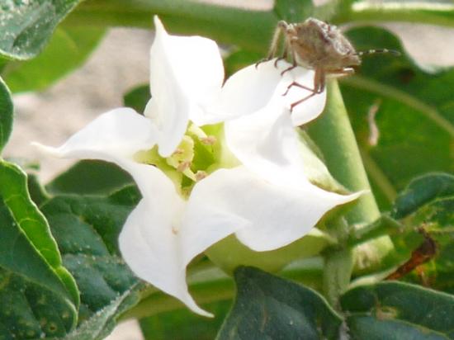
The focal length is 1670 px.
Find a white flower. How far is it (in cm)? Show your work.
Pixel: (224, 193)
Edge pixels: (167, 292), (248, 67)
Size in the image = sqrt((248 - 167)^2 + (292 - 67)^2) = 239 px
Actual size ≈ 3.5 cm
Distance from the camera = focal length * actual size / size in the image = 1670 * 3.5 / 239 = 24.5 cm
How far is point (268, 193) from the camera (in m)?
0.241
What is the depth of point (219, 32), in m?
0.321
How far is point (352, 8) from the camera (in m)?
0.326
